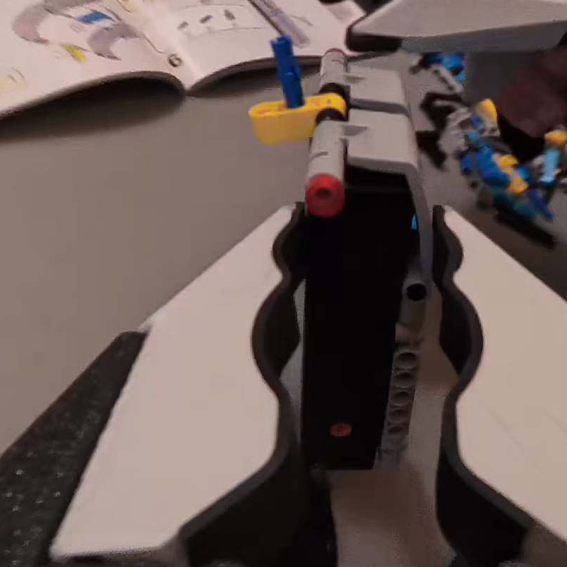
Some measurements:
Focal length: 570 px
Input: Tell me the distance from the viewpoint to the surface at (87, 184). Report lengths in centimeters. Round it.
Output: I'd say 23cm.
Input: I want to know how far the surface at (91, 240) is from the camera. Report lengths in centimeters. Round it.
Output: 22cm from the camera.
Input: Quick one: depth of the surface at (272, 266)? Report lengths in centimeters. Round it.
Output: 11cm, roughly.
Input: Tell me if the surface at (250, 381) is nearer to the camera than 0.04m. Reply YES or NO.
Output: NO
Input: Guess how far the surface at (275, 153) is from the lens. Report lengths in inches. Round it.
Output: Roughly 11in.
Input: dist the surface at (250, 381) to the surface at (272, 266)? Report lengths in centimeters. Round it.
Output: Approximately 3cm.
